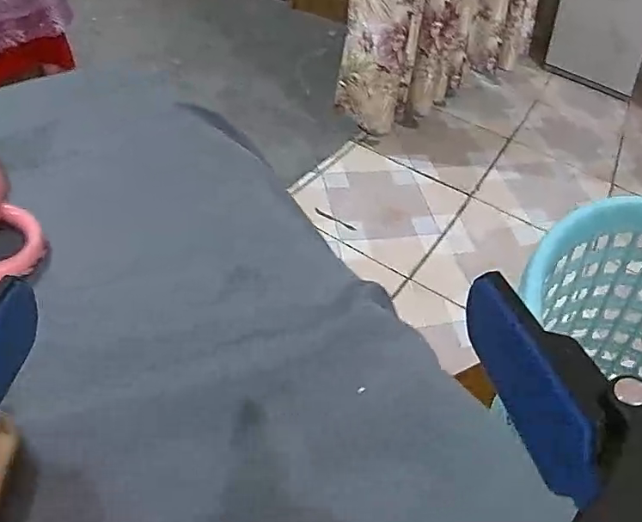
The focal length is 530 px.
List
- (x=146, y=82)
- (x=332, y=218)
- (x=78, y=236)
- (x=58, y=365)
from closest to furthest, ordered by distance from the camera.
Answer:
(x=58, y=365) < (x=78, y=236) < (x=146, y=82) < (x=332, y=218)

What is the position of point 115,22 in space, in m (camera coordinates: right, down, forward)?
(-0.752, -0.857, 1.700)

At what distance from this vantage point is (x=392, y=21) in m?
1.01

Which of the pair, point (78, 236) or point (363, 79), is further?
point (363, 79)

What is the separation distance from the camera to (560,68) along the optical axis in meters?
1.66

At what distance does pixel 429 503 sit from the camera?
0.657 ft

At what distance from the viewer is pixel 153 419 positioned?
8.34 inches

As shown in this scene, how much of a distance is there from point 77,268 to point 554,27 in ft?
5.91

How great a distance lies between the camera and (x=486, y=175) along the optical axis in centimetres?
121.2

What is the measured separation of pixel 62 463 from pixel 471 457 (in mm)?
169

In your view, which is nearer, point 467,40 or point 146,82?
point 146,82

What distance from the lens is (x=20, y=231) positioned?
0.866 ft

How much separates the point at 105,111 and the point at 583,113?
1542 mm

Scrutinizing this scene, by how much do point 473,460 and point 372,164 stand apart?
1.04m

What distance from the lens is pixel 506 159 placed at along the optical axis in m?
1.27

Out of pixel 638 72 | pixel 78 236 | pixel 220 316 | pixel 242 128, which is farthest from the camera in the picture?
pixel 638 72

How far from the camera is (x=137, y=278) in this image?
0.26m

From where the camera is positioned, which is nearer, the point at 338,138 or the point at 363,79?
the point at 363,79

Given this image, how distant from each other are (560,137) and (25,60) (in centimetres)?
142.9

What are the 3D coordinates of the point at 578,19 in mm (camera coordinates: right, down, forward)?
(908, -751, 1519)

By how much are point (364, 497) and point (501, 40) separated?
4.897 feet

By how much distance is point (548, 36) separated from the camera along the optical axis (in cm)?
168.5

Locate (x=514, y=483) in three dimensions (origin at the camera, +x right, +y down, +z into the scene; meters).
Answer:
(0.085, 0.101, 0.208)
